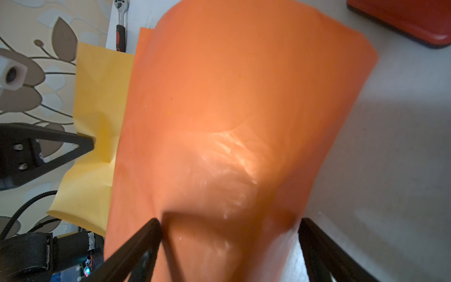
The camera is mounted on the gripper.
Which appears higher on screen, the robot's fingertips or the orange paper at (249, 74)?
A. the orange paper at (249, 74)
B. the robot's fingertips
A
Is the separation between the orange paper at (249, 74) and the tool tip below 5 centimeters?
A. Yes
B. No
B
